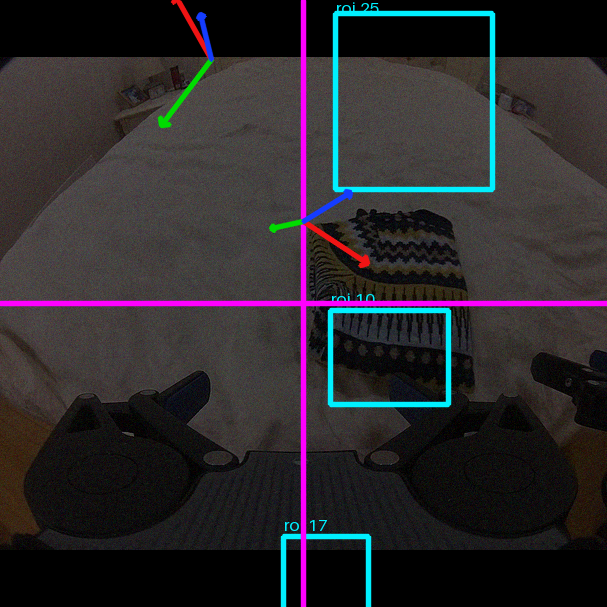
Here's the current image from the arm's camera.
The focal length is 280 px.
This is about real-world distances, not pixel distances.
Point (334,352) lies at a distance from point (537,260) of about 46.4 cm.
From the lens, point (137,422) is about 8.2 cm away.
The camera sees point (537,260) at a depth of 40.7 cm.
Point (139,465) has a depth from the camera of 5.3 cm.
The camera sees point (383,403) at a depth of 28.9 cm.
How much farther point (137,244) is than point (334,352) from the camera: 14.5 cm.
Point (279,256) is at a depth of 42.5 cm.
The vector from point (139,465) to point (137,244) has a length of 47.9 cm.
